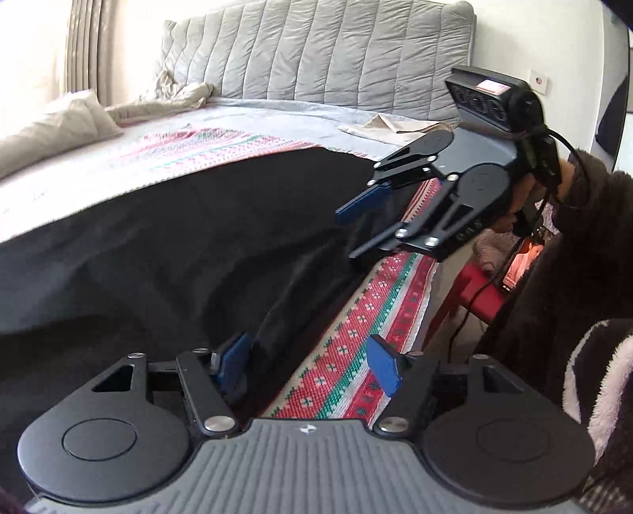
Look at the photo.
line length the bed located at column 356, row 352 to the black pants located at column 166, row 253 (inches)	6.2
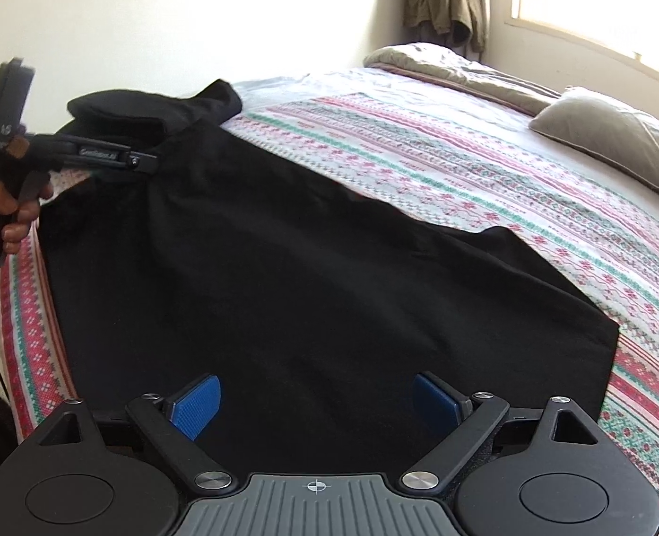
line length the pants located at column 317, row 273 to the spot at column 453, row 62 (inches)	56.3
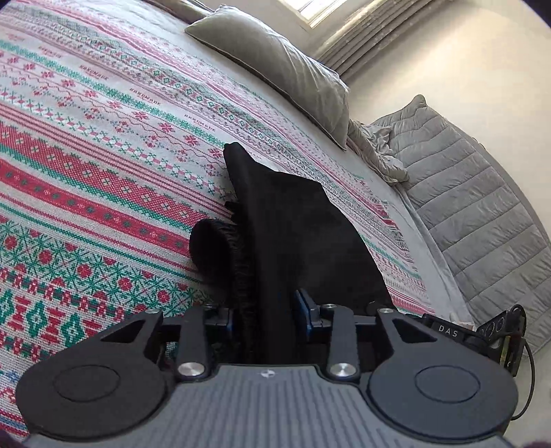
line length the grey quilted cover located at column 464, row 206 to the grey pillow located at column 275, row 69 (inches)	38.9
